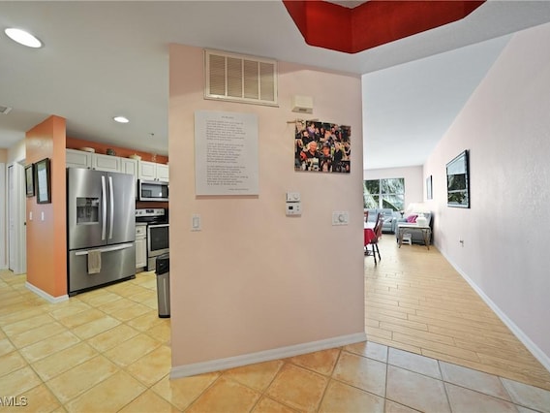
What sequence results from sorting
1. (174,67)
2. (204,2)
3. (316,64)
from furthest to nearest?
(316,64) → (174,67) → (204,2)

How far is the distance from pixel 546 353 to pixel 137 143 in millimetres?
5511

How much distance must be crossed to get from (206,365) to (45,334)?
175 cm

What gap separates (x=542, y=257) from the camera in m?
1.71

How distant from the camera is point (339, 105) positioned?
1980 millimetres

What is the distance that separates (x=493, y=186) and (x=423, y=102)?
1.56m

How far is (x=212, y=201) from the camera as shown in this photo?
1670 millimetres

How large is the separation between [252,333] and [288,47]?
217 centimetres

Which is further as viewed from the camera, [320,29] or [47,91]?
[47,91]

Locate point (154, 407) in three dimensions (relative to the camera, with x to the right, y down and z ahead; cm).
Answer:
(-73, 121, 135)

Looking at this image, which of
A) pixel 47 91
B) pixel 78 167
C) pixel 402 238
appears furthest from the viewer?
pixel 402 238

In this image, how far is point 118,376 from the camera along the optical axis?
159 centimetres

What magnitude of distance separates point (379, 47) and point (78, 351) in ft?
11.2

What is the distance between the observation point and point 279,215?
181 cm

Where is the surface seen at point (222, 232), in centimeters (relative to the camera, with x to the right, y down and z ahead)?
(-40, 19, 169)

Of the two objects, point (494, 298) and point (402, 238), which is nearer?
point (494, 298)

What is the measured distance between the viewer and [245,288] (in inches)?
68.3

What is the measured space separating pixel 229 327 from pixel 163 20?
2.12 meters

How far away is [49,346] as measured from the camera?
1932mm

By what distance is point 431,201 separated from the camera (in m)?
6.36

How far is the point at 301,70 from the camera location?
1879 millimetres

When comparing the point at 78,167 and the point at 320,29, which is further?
the point at 78,167

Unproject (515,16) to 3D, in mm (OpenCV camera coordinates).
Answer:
(1493, -1176, 1445)
